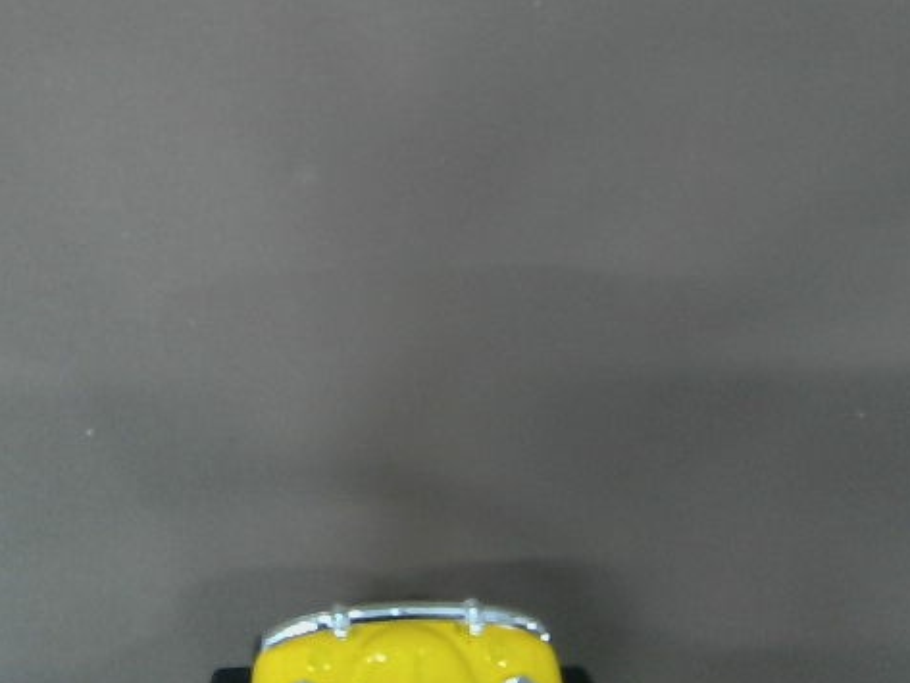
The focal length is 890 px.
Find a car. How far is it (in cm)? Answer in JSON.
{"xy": [403, 643], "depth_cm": 13.3}
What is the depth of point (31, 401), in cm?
16.7
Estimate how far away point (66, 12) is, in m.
0.150
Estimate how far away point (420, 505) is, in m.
0.178
